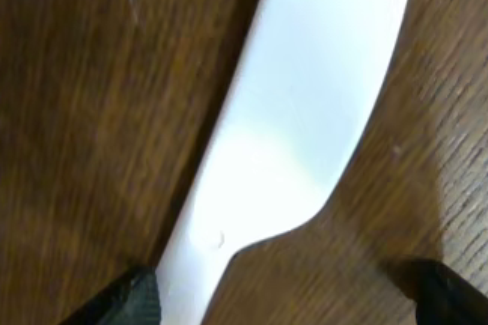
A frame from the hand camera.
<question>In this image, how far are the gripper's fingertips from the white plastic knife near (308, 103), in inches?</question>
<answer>1.6in in a straight line.</answer>
